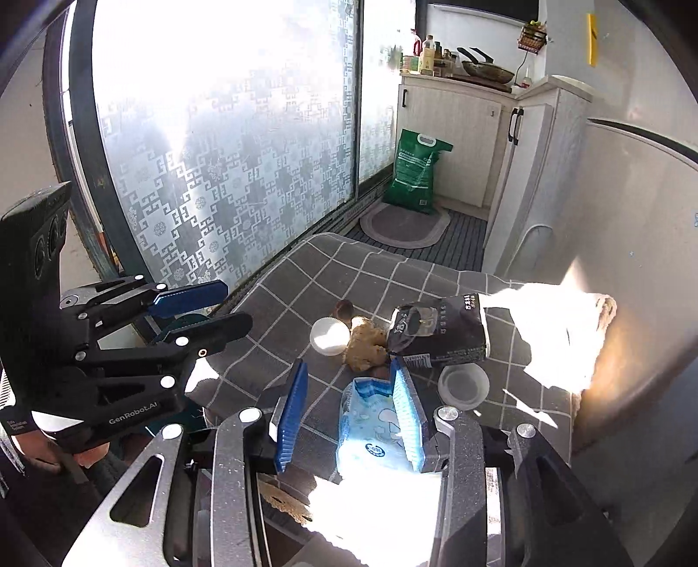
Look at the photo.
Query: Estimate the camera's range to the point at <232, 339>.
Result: 14.6 centimetres
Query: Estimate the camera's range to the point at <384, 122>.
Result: 120.5 centimetres
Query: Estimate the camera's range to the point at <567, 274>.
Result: 27.2 centimetres
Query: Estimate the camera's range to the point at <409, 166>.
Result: 122.9 centimetres
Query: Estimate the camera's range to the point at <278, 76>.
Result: 49.0 centimetres
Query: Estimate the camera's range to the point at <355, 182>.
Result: 109.4 centimetres
